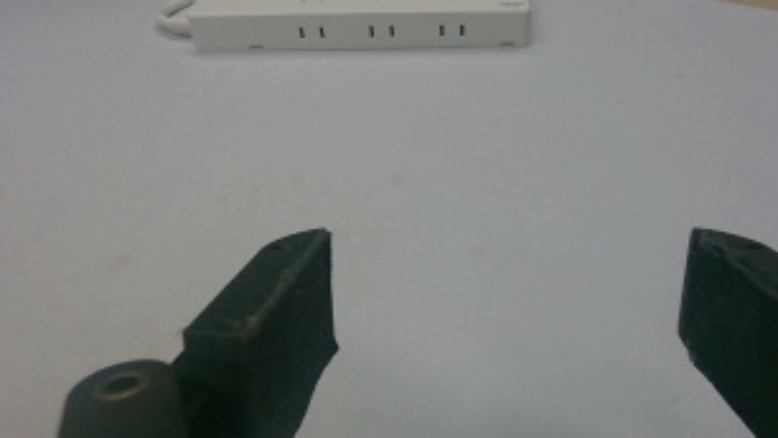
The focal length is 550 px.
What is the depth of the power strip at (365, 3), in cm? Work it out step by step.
True size ≈ 21.3 cm
Edges: (189, 6), (527, 2)
Size in pixels = sqrt((527 - 189)^2 + (6 - 2)^2) = 338 px
Depth = focal length * true size / size in pixels = 550 * 21.3 / 338 = 34.7 cm
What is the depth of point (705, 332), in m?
0.093
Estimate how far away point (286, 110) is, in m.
0.304
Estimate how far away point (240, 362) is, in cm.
6.6
